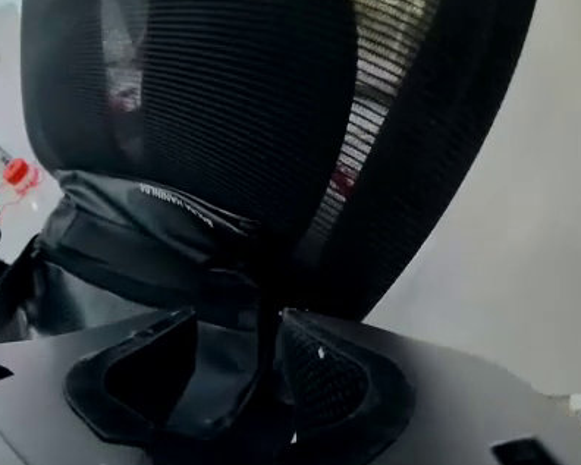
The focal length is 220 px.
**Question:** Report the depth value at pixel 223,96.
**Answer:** I'd say 10.3 centimetres.

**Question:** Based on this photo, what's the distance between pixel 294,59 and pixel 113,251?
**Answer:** It comes to 24.2 centimetres.

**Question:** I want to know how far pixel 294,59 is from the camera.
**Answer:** Estimated at 8.8 centimetres.

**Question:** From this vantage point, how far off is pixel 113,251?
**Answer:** It's 18.9 centimetres away.

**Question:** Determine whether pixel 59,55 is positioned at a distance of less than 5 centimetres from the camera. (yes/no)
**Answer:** no

